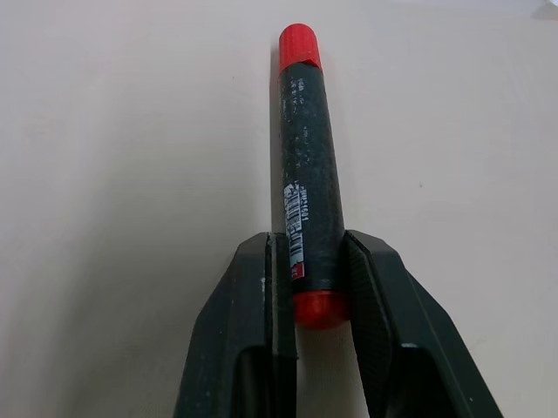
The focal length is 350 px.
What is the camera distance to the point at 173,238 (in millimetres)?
100

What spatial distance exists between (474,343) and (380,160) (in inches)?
2.58

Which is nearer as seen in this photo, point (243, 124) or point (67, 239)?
point (67, 239)

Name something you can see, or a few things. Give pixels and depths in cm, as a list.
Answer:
- red marker (309, 174): 9.7 cm

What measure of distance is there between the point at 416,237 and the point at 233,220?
5.8cm

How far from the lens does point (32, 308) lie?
85 mm

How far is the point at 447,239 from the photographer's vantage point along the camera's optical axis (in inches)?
4.33

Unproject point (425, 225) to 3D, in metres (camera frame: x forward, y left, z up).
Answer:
(0.112, -0.050, -0.006)

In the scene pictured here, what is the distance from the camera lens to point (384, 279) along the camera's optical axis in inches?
2.66

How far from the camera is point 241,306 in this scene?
0.063 meters

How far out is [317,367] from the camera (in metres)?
0.088

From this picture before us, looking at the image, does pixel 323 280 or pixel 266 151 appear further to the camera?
pixel 266 151

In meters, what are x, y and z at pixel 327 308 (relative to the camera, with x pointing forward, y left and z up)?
(0.079, -0.012, -0.023)

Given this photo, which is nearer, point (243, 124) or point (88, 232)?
point (88, 232)

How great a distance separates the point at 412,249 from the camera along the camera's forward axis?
106 millimetres

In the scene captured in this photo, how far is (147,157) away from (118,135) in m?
0.014

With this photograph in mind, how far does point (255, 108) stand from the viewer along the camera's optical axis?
5.16 inches

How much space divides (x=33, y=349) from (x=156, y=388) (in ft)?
0.101
